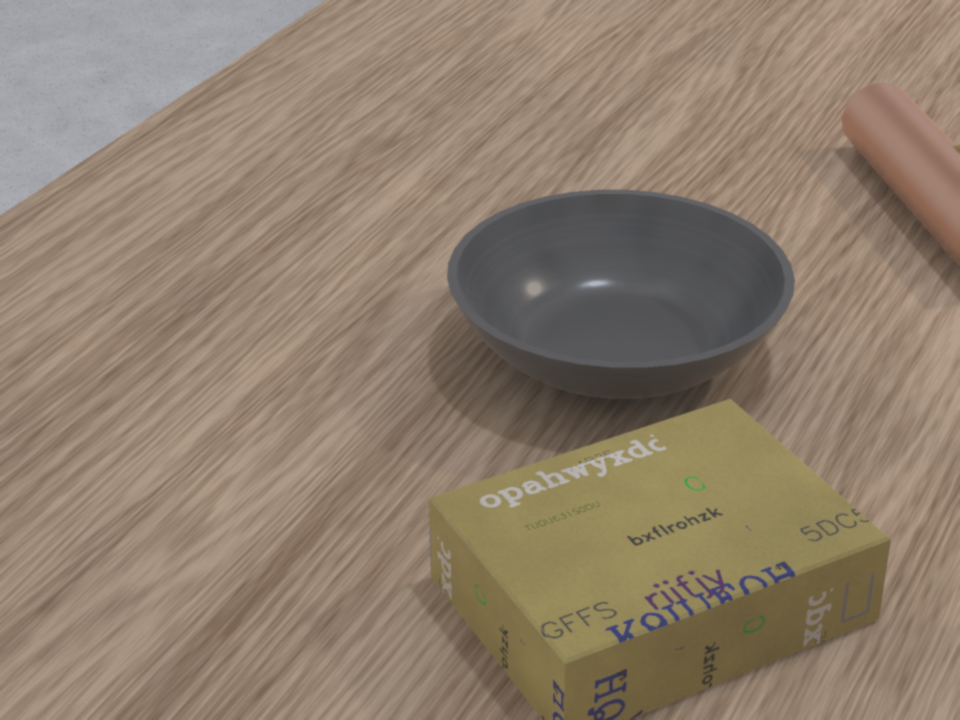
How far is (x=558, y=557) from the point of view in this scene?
441 millimetres

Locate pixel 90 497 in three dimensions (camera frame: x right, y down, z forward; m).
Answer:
(-0.109, 0.039, 0.508)

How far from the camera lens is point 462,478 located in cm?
51.3

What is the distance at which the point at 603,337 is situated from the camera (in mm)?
567

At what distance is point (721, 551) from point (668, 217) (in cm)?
17.5

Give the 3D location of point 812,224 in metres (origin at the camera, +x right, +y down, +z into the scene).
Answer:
(0.117, -0.048, 0.634)

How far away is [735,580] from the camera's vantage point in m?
0.433

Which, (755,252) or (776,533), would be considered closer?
(776,533)

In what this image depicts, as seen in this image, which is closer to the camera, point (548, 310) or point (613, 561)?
point (613, 561)

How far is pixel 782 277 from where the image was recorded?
0.549 meters

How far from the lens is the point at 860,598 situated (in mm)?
453

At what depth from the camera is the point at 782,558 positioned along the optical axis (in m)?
0.440

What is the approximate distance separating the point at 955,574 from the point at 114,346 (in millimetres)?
267

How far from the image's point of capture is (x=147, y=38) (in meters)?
2.556

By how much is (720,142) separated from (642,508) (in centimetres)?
26.5

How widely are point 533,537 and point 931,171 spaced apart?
0.244 metres

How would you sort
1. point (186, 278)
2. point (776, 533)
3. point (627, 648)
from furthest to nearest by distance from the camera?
point (186, 278)
point (776, 533)
point (627, 648)
